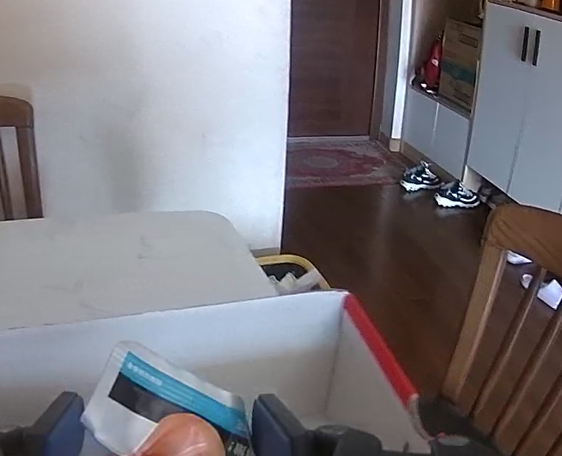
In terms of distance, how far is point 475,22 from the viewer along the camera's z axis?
100.05 inches

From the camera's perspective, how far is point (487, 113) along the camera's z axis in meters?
2.356

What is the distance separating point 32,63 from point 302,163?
73.43 inches

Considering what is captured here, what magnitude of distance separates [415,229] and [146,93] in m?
1.488

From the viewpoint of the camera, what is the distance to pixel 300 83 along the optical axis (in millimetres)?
3010

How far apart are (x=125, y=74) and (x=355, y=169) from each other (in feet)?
5.949

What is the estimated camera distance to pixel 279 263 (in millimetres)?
1457

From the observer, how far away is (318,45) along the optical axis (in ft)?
9.674

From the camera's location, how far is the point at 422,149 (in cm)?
292.9

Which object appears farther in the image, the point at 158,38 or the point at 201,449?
the point at 158,38

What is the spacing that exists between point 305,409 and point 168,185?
3.409 ft

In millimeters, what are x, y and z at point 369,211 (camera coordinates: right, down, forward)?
(404, -76, 2470)

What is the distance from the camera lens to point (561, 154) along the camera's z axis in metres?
1.928

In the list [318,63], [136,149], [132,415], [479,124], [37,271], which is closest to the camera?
[132,415]

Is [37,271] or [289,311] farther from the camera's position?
[37,271]

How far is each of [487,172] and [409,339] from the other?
3.531 ft

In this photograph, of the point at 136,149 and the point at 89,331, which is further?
the point at 136,149

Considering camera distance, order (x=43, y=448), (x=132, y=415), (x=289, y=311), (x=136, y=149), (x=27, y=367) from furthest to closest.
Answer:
1. (x=136, y=149)
2. (x=289, y=311)
3. (x=27, y=367)
4. (x=132, y=415)
5. (x=43, y=448)

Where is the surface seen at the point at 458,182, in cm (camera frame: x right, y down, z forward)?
(87.7, -23.2, 260.2)

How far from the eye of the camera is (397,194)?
2.649 meters

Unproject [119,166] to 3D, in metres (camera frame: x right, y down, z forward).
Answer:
(-0.385, -0.152, 1.284)

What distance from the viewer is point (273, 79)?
1301 millimetres

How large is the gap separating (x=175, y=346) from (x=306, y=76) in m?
2.849
